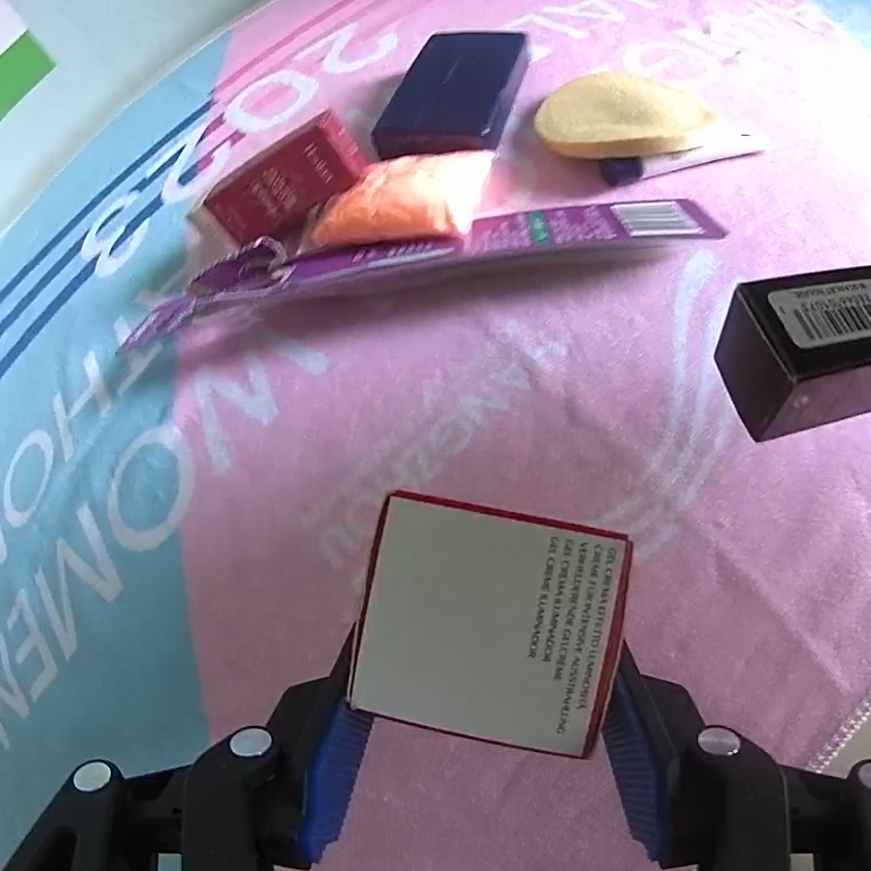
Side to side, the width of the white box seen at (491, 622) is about 4 centimeters.
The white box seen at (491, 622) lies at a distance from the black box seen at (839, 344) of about 8 centimeters.
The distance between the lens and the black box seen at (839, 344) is 9 centimeters.
